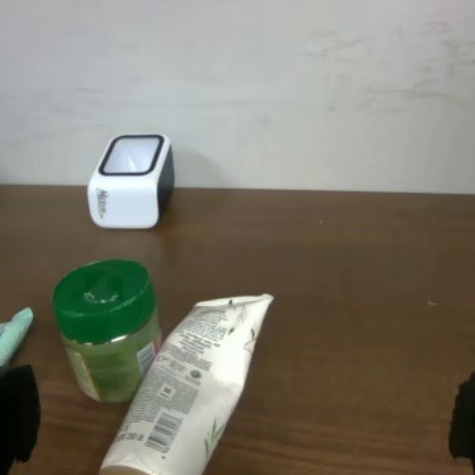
Query: How big a vertical shift, in the gripper's own frame, aims the gripper at the barcode at column 168, row 424, in mm? Roughly is fine.
Result: 124 millimeters down
Query: How far is the barcode at column 168, row 424 from me, looking through this camera, in mm? Roughly is fine.
Result: 239 millimeters
Query: Is the barcode at column 168, row 424 on the left or right of the gripper as seen in the photo?
Result: Left
